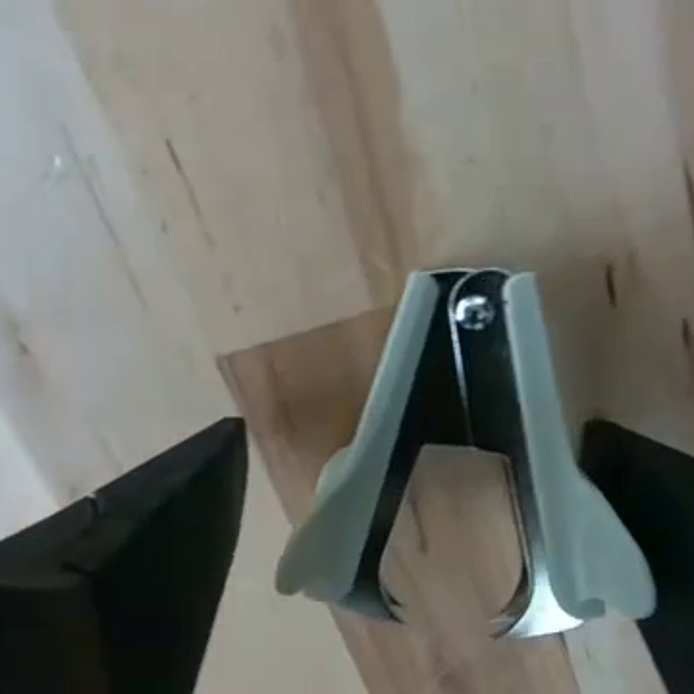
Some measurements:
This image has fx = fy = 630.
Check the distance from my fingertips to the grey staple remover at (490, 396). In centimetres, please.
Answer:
3
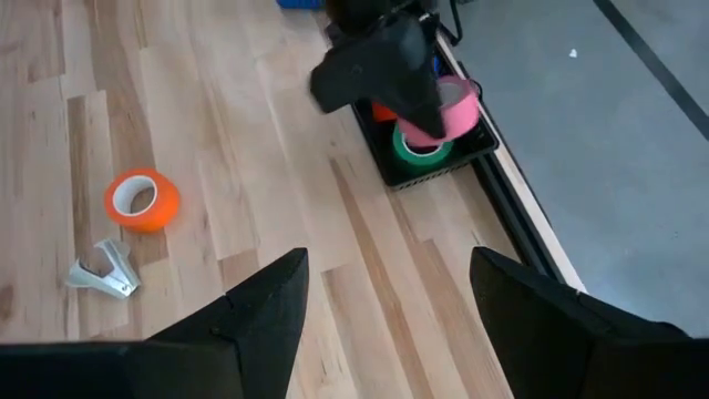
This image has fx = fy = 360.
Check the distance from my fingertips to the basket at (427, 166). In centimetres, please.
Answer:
25
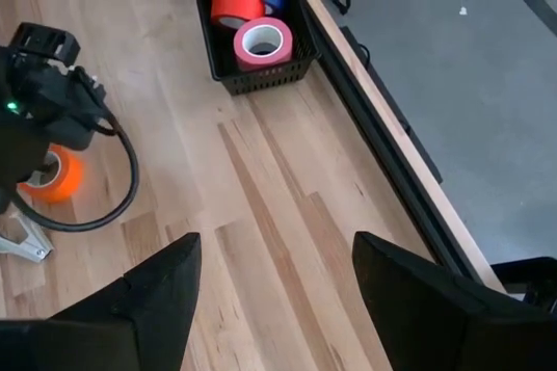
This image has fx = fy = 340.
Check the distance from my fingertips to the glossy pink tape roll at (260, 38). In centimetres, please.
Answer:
32
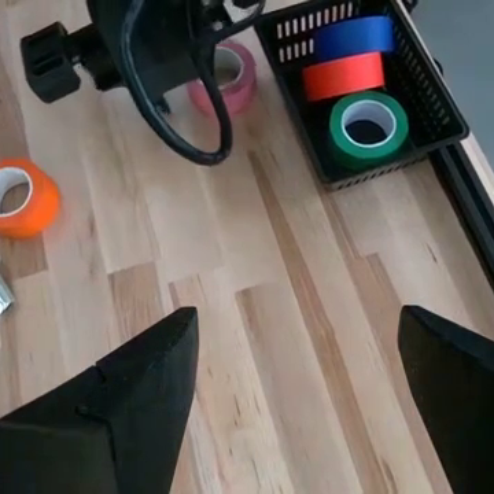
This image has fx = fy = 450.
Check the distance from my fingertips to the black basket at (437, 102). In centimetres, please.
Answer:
28
